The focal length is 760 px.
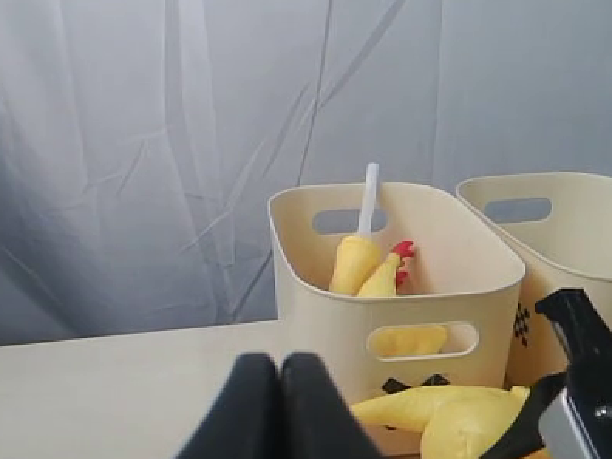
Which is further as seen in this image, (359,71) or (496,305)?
(359,71)

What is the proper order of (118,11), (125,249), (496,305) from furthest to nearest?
(125,249) → (118,11) → (496,305)

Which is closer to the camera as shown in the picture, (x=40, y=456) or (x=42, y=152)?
(x=40, y=456)

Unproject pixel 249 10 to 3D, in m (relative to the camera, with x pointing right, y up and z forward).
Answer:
(-0.060, 0.233, 0.800)

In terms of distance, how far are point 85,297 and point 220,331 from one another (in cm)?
27.3

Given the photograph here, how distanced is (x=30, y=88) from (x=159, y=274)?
26.5 centimetres

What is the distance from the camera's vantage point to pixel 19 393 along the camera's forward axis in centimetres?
66.6

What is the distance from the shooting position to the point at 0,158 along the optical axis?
869mm

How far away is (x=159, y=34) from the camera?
798 mm

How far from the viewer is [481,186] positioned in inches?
30.81

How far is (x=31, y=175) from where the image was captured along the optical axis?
87.5cm

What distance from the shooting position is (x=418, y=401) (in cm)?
54.5

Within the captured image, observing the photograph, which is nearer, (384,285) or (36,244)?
(384,285)

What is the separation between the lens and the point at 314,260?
76.7 centimetres

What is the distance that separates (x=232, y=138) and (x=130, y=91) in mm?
123

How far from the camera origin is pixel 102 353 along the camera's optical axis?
2.388 ft

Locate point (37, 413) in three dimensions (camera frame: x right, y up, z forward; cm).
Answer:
(-22.5, -15.4, 64.0)

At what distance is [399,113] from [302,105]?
117mm

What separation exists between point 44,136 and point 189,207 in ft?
0.596

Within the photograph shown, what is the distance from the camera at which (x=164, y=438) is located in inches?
24.07

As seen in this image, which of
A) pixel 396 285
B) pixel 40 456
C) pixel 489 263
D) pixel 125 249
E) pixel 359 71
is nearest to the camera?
pixel 40 456

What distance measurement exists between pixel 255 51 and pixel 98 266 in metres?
0.329

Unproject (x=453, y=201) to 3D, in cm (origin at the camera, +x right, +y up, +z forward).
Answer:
(13.7, 2.6, 71.5)
